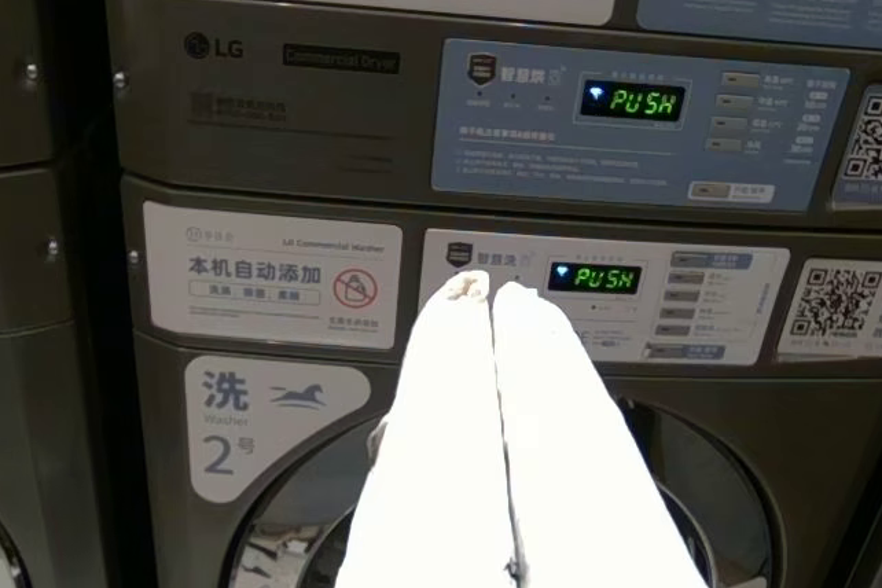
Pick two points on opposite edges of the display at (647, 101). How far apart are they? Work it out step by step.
Actual span ≈ 6.9 cm
Endpoints: (582, 97), (683, 104)
Apparent span = √((683 − 582)² + (104 − 97)²) = 101 px
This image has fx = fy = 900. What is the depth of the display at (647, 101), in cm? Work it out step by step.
Depth = focal length × actual span ÷ apparent span = 900 × 6.9 ÷ 101 = 61.5 cm
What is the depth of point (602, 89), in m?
0.589
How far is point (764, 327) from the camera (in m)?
0.697
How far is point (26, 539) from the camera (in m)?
0.810
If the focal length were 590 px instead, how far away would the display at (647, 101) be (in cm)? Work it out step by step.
Depth = focal length × actual span ÷ apparent span = 590 × 6.9 ÷ 101 = 40.3 cm
